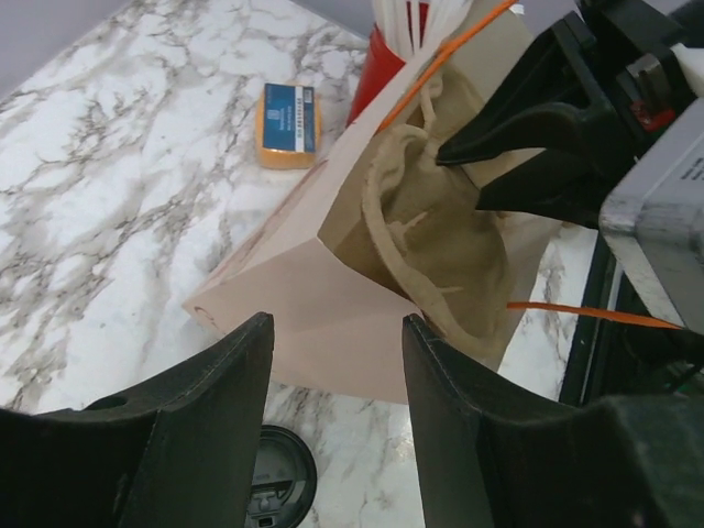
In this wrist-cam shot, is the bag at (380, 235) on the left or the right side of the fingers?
right
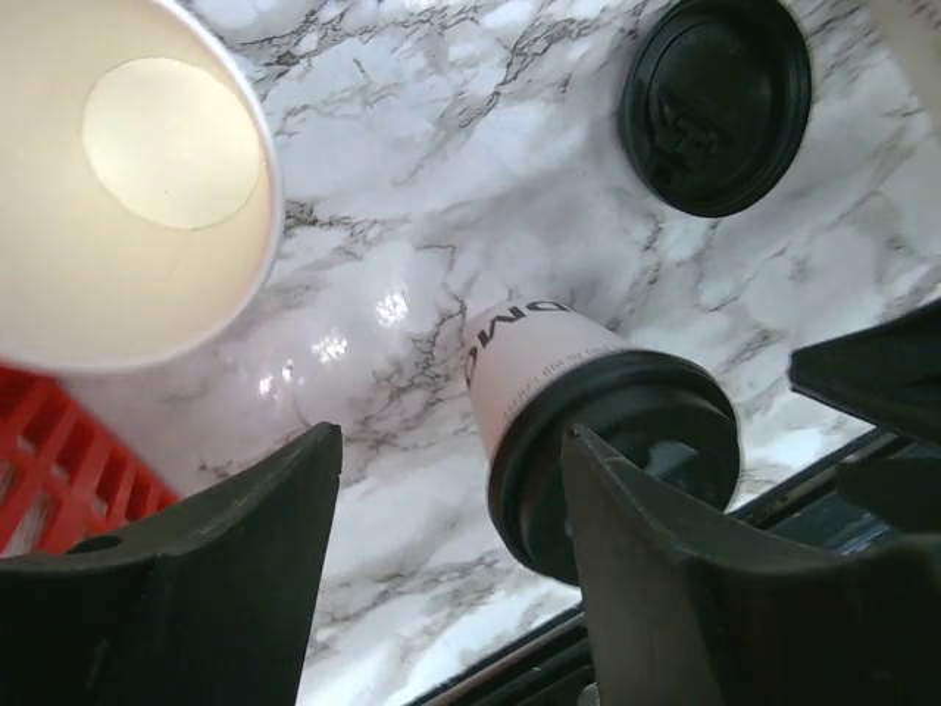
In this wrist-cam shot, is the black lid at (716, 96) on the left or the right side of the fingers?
right
